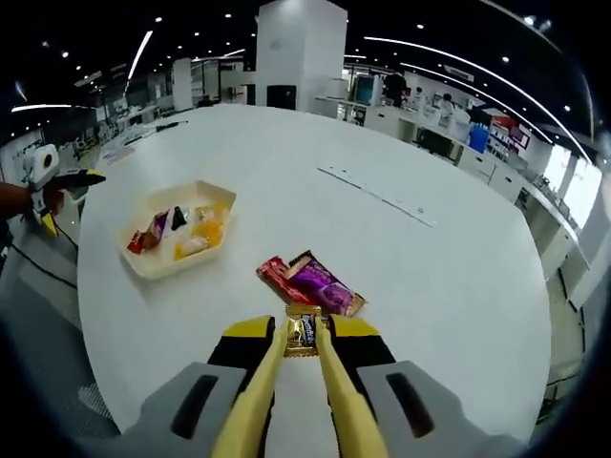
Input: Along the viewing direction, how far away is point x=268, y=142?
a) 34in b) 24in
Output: b
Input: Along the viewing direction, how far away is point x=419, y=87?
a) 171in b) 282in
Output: a
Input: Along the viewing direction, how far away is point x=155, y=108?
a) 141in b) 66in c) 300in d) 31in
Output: a
